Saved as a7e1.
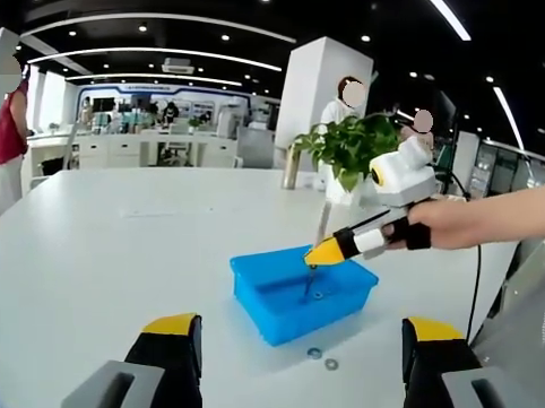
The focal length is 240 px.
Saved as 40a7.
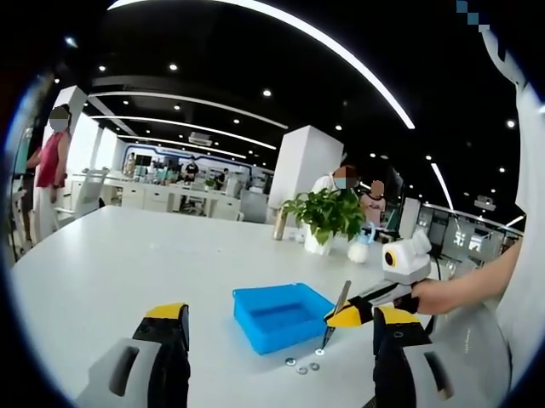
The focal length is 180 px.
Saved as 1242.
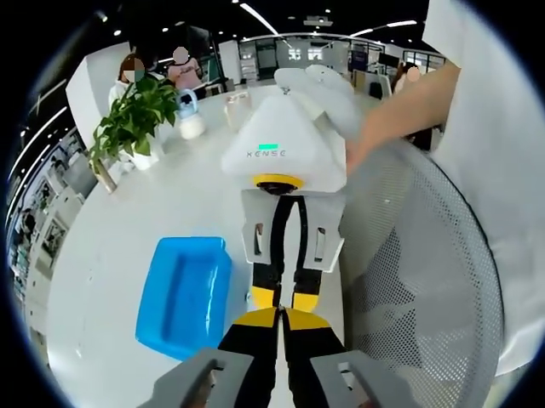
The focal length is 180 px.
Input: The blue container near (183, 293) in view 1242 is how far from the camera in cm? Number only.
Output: 23.2
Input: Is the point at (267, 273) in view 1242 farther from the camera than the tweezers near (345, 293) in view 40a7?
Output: no
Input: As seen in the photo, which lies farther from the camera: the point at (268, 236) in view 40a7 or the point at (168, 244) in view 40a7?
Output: point at (268, 236) in view 40a7
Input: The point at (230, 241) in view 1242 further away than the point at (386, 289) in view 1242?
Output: yes
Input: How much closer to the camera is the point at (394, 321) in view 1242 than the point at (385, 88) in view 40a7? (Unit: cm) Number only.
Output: 108.3
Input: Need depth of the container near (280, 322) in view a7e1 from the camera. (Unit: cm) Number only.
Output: 21.9
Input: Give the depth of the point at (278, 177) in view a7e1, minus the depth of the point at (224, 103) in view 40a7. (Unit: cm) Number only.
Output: -162.8
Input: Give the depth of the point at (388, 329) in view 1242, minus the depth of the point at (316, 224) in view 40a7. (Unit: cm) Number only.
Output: -60.5
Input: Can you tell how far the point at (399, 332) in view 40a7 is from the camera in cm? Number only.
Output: 6.4
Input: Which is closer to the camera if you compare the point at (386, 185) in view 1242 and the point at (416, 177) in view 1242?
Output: point at (416, 177) in view 1242
